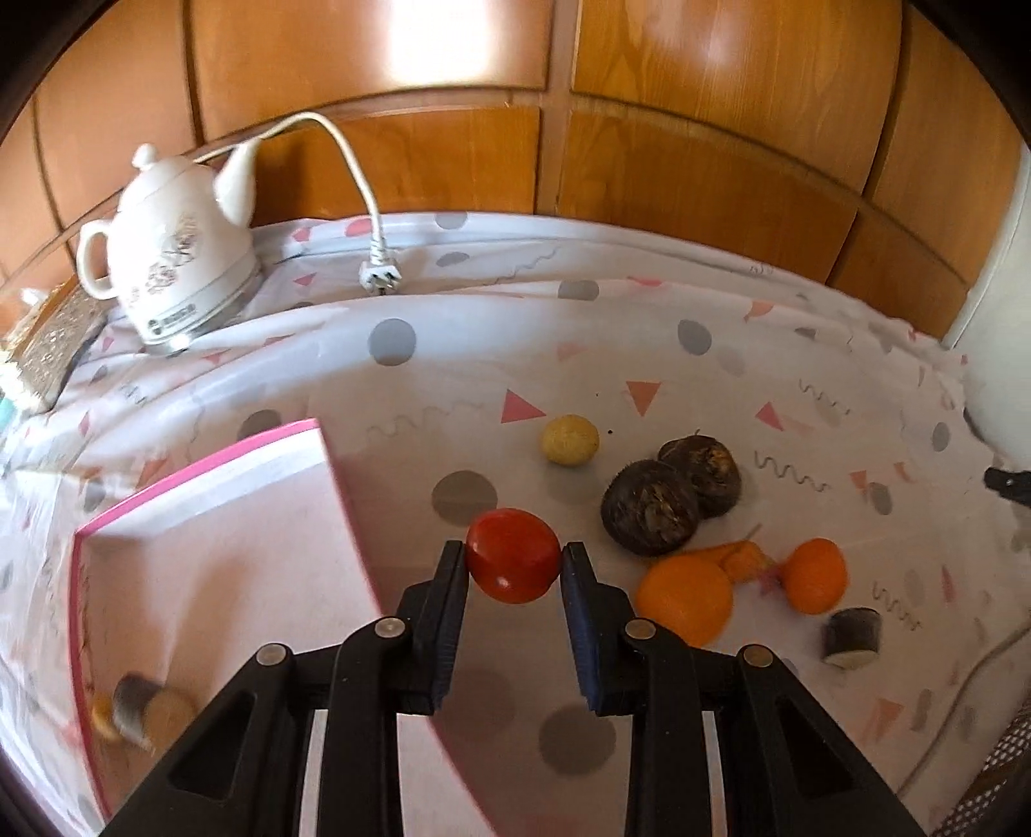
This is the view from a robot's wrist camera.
If you convert top-origin pixel y to y-up coordinates using y' = height - y, which has the smaller y', the red tomato located at (516, 570) or the small yellow fruit located at (569, 440)?
The red tomato
Would the small yellow fruit located at (569, 440) need a longer hook than the red tomato located at (516, 570) to pull it in to the camera?
Yes
Would the red tomato located at (516, 570) need a longer hook than the small yellow fruit located at (569, 440) to pull it in to the camera?
No
